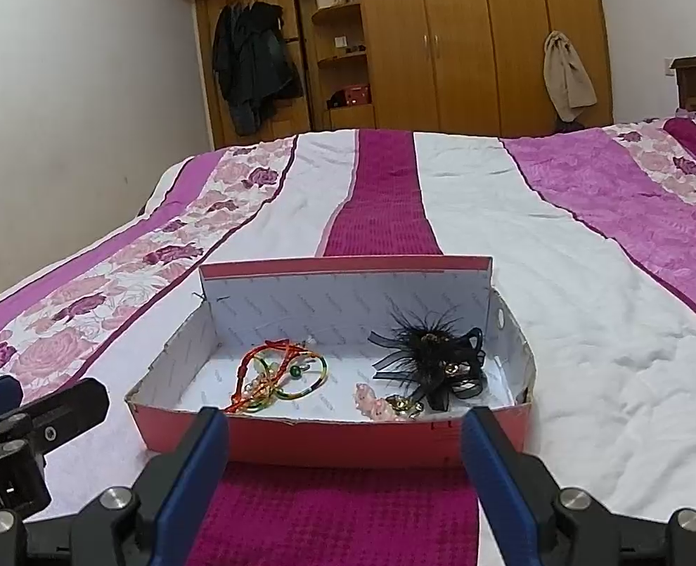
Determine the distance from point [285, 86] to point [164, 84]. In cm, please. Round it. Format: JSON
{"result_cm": 87}
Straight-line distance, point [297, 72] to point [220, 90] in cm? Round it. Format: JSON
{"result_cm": 65}
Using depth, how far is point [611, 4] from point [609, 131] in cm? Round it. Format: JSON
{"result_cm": 160}
